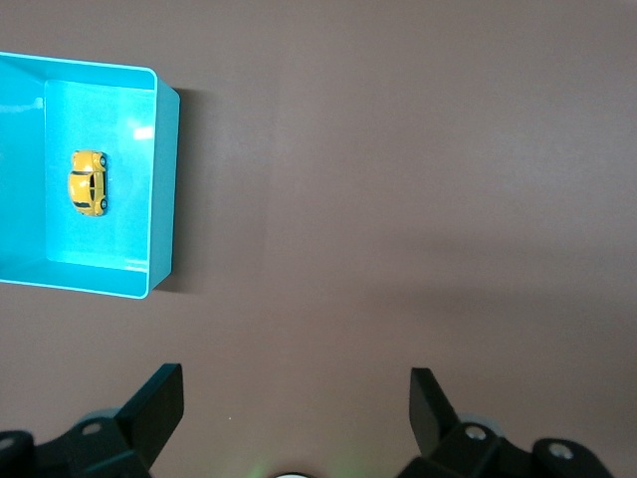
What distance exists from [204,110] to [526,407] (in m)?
0.743

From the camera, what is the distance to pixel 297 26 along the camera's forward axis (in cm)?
58.2

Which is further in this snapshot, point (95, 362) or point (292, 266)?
point (95, 362)

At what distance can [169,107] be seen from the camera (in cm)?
56.6

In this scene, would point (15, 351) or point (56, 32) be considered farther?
point (15, 351)

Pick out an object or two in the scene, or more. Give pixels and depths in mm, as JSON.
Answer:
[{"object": "car", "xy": [88, 182], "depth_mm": 608}, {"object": "bin", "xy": [165, 179], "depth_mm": 585}]

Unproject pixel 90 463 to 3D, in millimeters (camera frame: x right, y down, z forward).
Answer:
(-52, 50, 87)

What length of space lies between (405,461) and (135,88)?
79.1 cm

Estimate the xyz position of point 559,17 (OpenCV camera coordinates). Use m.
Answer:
(0.352, -0.334, 0.566)

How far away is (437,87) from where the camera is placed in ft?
1.933

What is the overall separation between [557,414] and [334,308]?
43.8 centimetres

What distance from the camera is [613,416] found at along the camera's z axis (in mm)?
669

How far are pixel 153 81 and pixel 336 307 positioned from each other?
1.463 ft

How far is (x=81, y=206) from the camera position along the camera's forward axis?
0.621m

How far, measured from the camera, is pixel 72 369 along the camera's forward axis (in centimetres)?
69.6

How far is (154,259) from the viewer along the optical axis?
57.8cm

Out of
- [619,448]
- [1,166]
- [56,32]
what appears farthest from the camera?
[619,448]

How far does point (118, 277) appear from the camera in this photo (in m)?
0.629
